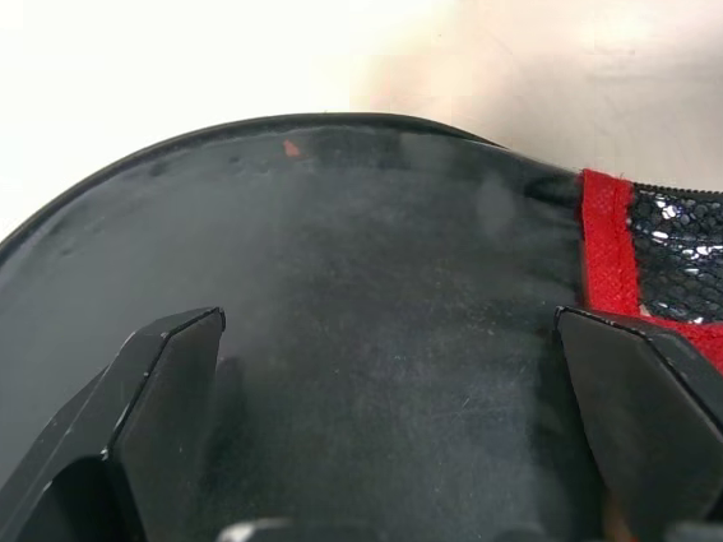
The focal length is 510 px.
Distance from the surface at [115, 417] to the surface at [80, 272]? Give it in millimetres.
Approximately 91 mm.
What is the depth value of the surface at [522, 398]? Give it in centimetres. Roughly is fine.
It's roughly 10 cm from the lens.
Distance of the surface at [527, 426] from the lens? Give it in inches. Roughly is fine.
4 in.
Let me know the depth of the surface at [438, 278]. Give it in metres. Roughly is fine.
About 0.12 m.
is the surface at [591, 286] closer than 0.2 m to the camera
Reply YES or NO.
YES
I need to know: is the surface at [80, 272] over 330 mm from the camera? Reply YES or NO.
NO
